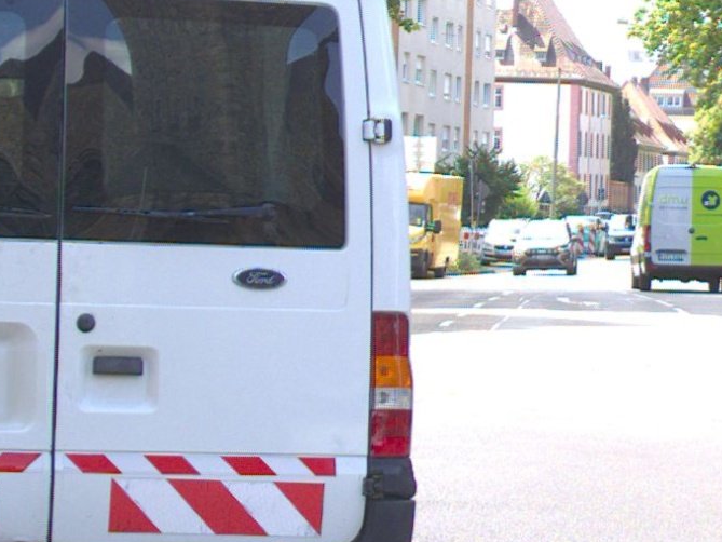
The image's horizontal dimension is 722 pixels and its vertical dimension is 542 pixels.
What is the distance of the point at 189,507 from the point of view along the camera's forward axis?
9206mm

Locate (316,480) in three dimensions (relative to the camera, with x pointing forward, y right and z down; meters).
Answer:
(9.29, -0.11, 0.52)

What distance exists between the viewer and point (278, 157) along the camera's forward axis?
1174 cm

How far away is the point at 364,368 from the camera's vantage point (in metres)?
9.34

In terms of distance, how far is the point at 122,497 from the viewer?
9.21m

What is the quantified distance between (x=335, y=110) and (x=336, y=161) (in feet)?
0.53

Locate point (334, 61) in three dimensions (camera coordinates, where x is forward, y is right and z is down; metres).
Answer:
(10.21, -0.08, -0.58)

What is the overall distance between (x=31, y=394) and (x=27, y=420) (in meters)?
0.06

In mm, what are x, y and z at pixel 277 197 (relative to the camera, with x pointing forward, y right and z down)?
(11904, -266, -237)

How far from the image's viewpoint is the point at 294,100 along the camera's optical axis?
9.67 m

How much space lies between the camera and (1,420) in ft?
30.0

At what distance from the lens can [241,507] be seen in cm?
923

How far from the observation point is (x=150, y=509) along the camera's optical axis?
9.23 meters

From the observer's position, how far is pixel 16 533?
918 centimetres
